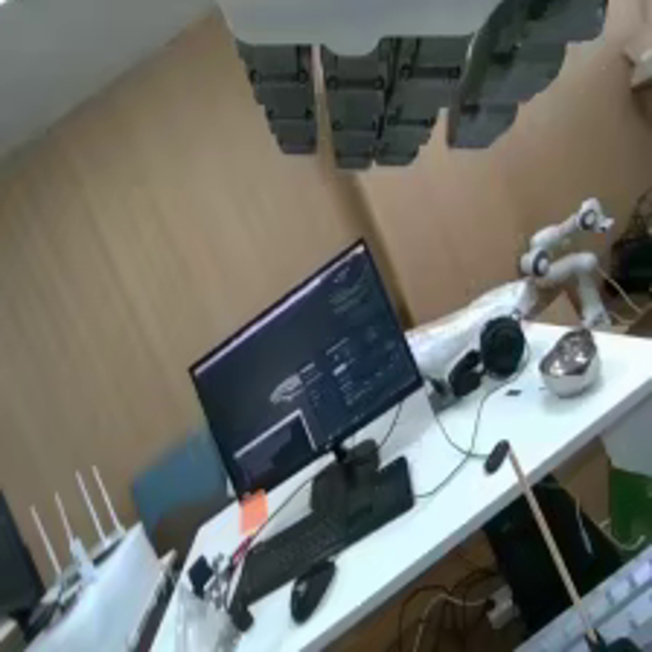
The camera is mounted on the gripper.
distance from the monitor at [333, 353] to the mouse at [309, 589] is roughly 44 centimeters
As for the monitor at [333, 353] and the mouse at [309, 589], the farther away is the monitor.
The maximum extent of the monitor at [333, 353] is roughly 54 centimeters.
